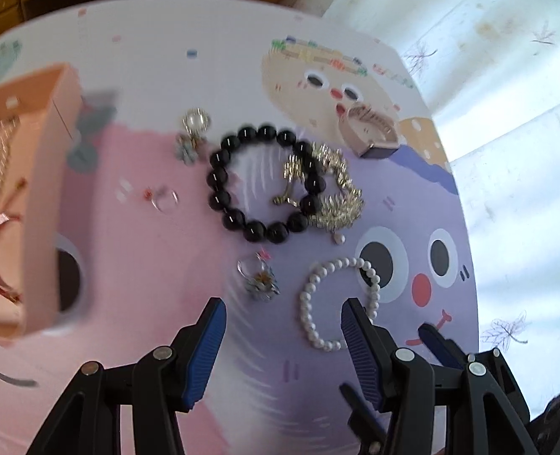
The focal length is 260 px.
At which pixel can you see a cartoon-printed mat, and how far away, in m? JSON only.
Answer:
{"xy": [156, 248], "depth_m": 0.152}

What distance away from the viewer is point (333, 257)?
0.20 meters

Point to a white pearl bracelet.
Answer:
(316, 303)

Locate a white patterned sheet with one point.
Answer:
[534,164]

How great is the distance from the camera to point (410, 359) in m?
0.07

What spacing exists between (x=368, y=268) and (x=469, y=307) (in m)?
0.19

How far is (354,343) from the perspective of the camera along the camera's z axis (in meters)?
0.10

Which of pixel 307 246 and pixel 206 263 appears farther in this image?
pixel 307 246

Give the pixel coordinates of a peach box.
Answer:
(9, 189)

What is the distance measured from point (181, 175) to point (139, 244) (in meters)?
0.06

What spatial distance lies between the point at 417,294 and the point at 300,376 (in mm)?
140

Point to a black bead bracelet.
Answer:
(265, 183)

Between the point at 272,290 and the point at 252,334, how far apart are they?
33 mm

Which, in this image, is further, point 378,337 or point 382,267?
point 382,267

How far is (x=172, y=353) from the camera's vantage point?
73 millimetres

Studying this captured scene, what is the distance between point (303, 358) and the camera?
168 mm

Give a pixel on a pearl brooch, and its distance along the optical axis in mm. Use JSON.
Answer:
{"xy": [194, 130], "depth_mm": 179}

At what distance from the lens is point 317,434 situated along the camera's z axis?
0.16 m

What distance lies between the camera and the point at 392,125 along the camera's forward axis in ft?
0.80

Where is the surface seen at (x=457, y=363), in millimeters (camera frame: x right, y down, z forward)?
(120, 90, 126)

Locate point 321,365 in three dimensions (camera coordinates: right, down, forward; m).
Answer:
(0.031, 0.102, 0.172)

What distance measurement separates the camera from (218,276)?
0.534 ft

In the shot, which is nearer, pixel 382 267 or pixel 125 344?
pixel 125 344
